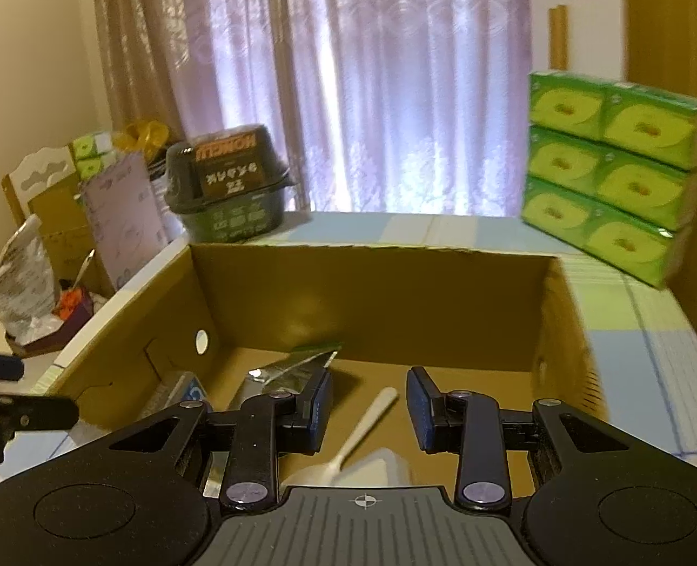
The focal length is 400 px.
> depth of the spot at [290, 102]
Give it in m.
roughly 1.377 m
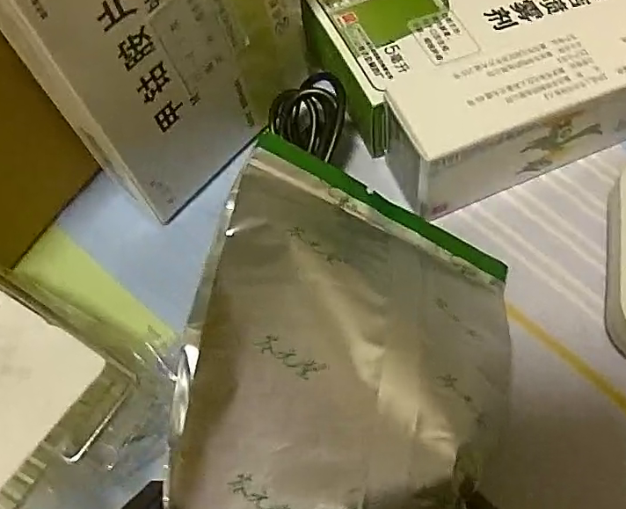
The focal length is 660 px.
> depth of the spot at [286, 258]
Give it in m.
roughly 0.134 m
